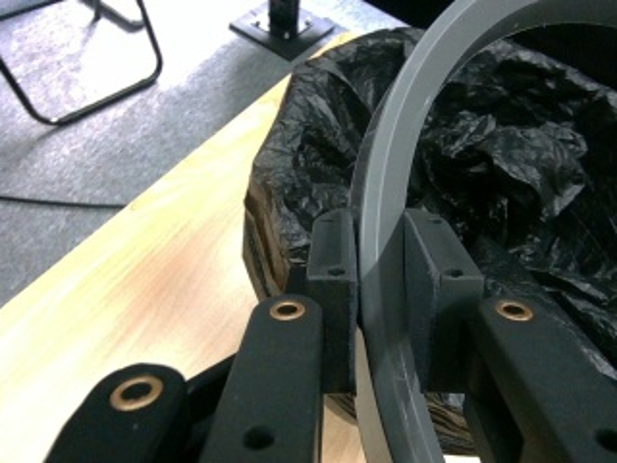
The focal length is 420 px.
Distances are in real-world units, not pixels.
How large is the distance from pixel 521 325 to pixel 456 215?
20.4 centimetres

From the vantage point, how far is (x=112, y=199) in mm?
1182

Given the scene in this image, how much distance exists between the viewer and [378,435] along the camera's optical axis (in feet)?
0.280

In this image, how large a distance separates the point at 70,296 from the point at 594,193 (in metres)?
0.474

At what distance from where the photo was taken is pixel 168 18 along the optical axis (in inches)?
63.56

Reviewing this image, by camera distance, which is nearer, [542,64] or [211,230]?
[542,64]

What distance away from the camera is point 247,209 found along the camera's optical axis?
8.86 inches

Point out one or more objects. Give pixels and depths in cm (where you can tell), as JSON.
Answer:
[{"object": "ring", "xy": [388, 193]}, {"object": "bag", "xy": [589, 203], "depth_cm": 27.4}]

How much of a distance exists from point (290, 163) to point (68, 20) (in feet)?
5.719

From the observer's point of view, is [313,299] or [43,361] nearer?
[313,299]

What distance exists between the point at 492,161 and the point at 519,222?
4.1 cm

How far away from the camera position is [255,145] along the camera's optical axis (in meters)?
0.563

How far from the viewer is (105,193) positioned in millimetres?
1190

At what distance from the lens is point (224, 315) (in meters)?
0.441

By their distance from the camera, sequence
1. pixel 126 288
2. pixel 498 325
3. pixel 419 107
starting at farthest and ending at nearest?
pixel 126 288 → pixel 419 107 → pixel 498 325

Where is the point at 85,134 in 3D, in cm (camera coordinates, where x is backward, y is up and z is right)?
(-129.3, 29.0, -65.9)

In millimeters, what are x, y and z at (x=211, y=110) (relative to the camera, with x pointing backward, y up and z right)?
(-1386, 391, -312)

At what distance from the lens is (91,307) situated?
0.434m
